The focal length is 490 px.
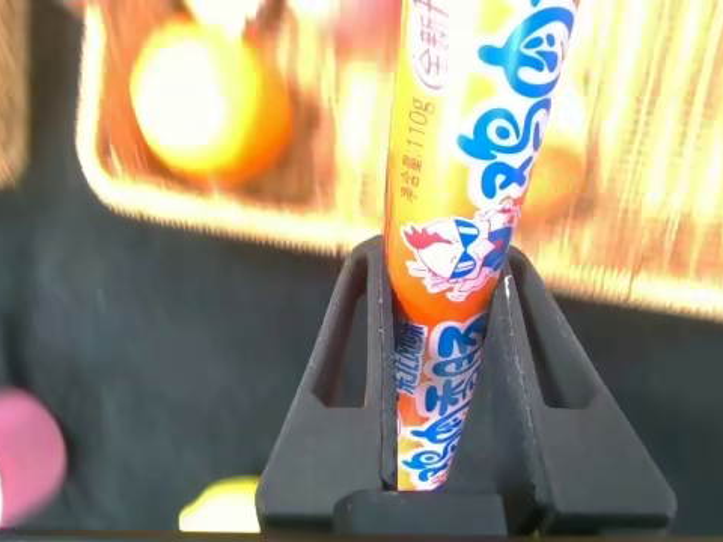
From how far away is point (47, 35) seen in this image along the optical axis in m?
0.317

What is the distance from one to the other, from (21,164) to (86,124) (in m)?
0.121

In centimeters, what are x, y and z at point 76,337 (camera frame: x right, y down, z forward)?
(-18.7, 4.4, 33.4)

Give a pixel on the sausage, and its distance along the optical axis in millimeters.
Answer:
(479, 166), 86 millimeters

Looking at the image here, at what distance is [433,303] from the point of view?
0.343 ft

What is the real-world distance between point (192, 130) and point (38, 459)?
0.234 meters

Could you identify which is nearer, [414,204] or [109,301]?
[414,204]

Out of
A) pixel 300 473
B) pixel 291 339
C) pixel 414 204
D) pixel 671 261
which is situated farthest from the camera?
pixel 291 339

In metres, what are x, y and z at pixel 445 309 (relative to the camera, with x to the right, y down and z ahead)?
(0.018, 0.008, 0.105)

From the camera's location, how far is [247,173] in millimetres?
259

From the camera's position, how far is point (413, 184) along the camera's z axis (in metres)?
0.094

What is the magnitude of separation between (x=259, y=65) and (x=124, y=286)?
17.4cm

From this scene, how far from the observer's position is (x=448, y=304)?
104mm

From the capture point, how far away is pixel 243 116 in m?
0.229

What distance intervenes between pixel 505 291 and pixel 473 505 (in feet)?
0.172

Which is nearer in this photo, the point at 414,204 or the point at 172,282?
the point at 414,204

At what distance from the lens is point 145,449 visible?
0.332 meters

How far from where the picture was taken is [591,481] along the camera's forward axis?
0.068 m
